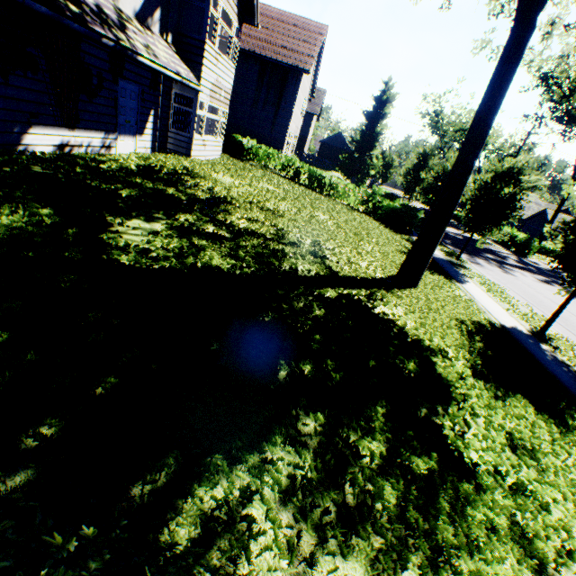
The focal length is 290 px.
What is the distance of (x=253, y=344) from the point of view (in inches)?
153

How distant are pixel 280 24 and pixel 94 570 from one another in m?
31.9

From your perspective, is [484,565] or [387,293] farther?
[387,293]

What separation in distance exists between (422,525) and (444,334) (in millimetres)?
5579

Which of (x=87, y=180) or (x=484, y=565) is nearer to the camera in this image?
(x=484, y=565)

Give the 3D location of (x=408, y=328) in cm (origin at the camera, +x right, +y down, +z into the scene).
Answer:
(287, 96, 687)

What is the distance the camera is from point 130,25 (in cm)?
827

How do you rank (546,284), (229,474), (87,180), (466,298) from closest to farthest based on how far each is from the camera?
(229,474)
(87,180)
(466,298)
(546,284)

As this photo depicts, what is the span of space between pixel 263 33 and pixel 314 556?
3020 centimetres

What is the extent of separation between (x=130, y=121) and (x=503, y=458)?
13466 mm

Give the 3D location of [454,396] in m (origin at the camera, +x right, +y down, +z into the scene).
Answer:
(2.88, 1.87, 4.96)

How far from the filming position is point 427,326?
7414 millimetres

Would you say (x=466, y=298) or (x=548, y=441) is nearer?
(x=548, y=441)

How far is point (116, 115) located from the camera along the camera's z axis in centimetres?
943

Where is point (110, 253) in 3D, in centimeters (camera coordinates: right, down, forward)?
(-270, -53, 438)

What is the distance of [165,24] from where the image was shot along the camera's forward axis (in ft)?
34.0

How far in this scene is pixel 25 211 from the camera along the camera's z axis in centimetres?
462

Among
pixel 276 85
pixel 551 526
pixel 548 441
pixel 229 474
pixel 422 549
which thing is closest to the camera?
pixel 229 474

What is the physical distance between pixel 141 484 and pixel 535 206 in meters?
67.9

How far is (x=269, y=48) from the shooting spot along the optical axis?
72.3 feet

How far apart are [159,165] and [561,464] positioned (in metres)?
12.6

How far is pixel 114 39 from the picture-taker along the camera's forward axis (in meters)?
6.89

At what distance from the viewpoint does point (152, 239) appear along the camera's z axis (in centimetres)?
525
